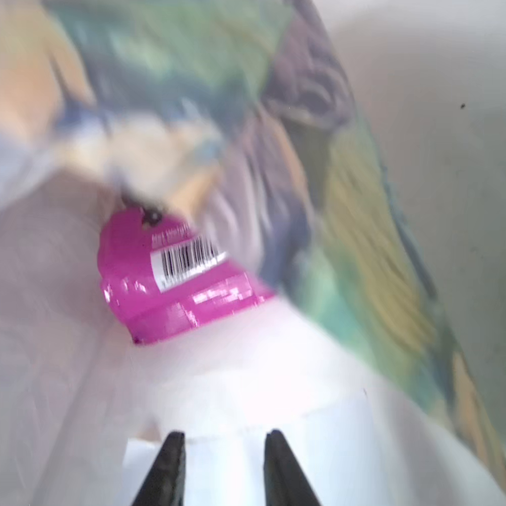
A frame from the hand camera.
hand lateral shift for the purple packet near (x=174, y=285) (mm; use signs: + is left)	34
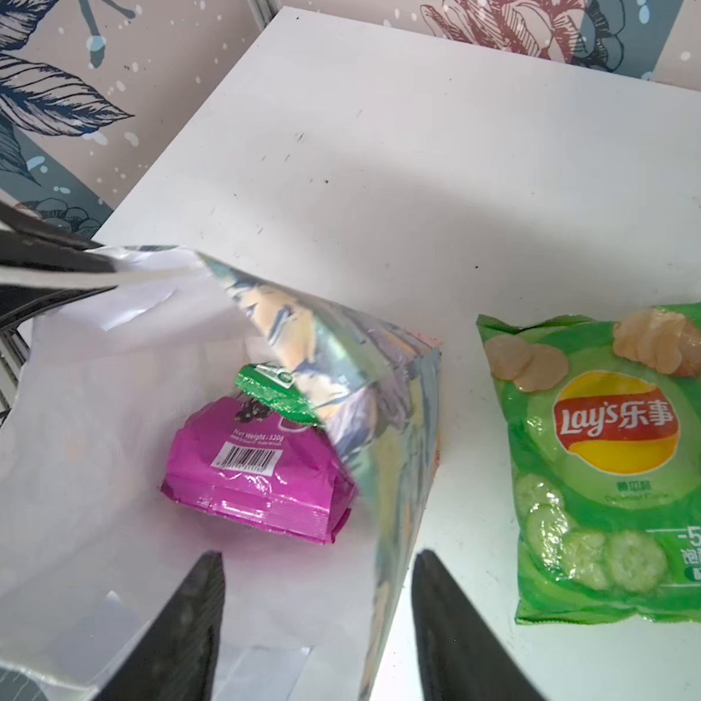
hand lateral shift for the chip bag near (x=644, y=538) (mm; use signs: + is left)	-219
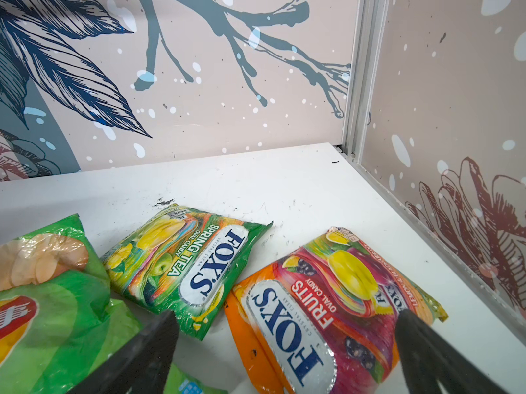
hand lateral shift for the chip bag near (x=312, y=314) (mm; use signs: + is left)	-20
